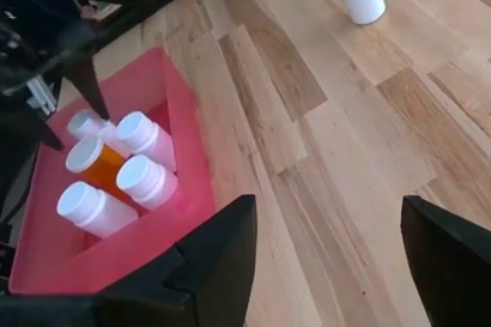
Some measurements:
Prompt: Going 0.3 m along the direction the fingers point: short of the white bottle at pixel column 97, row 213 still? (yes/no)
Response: No.

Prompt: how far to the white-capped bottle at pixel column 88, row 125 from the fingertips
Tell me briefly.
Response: Distance is 0.404 m.

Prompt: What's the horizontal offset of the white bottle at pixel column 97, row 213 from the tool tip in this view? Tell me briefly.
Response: Just about 0.200 m to the left.

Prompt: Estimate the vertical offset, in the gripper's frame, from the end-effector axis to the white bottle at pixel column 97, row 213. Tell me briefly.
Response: 0.138 m down in the wrist view.

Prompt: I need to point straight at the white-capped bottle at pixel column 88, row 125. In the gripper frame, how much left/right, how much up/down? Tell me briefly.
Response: You'd move 0.242 m to the left and 0.078 m down.

